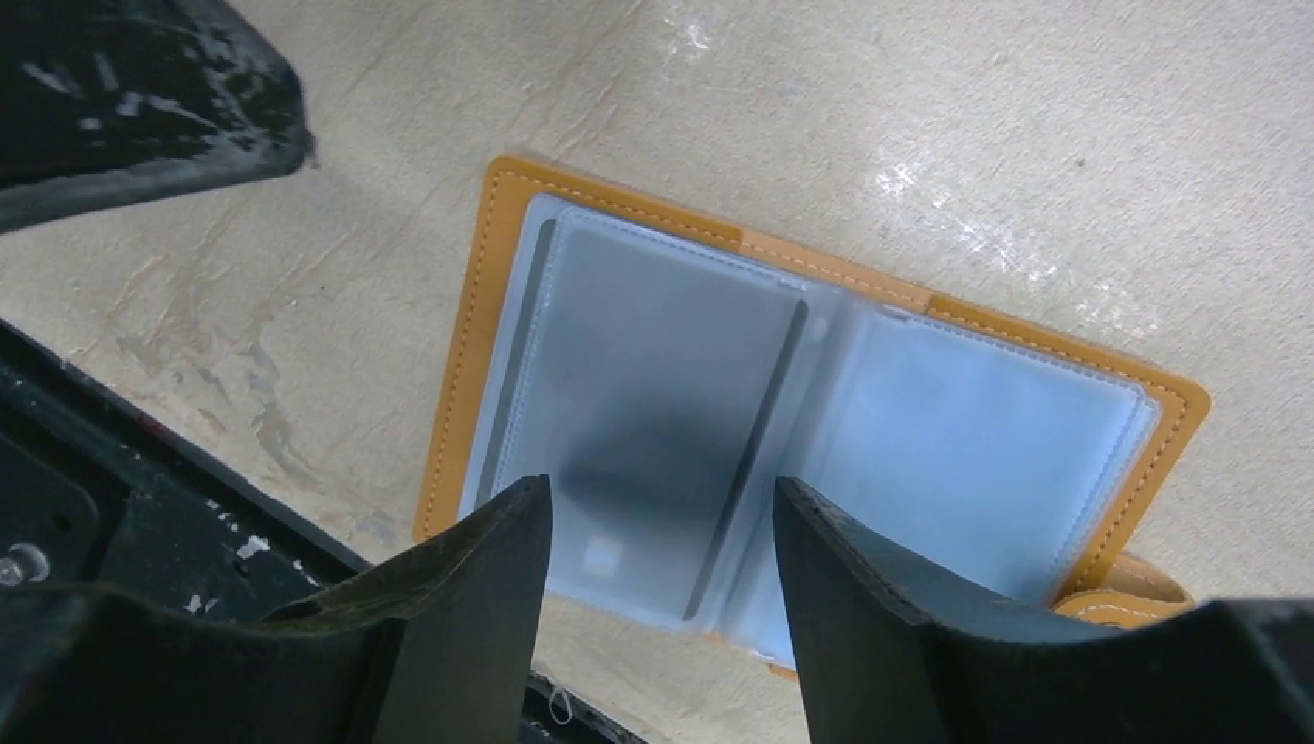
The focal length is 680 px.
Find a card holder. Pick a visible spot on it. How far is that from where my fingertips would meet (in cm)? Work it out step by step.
Where the fingertips would meet: pixel (661, 500), depth: about 14.8 cm
Card holder: pixel (687, 363), depth: about 15.1 cm
Ahead = object depth - fingertip depth = 15.1 - 14.8 = 0.3 cm
Right of the fingertips: about 0.6 cm
Down from the fingertips: about -3.0 cm
Straight-line distance = sqrt(ahead^2 + right^2 + down^2) = sqrt(0.3^2 + 0.6^2 + (-3.0)^2) = 3.1 cm
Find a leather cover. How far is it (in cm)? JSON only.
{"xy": [1119, 592], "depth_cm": 13.8}
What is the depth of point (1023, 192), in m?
0.14
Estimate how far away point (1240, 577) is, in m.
0.15
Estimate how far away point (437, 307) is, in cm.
16.7
